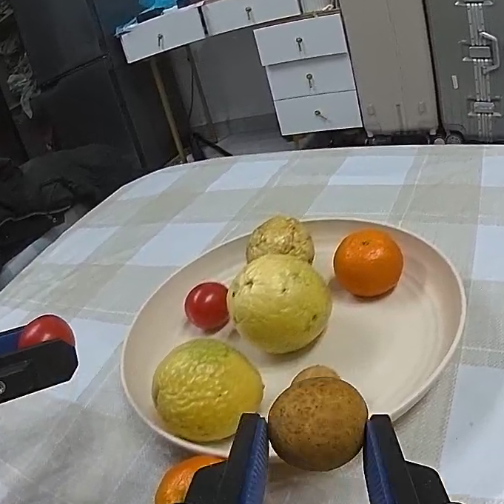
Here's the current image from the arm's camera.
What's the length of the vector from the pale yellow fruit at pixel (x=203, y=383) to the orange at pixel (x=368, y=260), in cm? 13.4 cm
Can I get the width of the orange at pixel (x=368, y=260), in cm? 4.6 cm
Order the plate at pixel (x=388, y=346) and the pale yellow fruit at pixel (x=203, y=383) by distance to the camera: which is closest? The pale yellow fruit
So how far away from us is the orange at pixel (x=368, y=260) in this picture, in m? 0.284 m
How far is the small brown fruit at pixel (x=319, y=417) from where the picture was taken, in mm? 128 mm
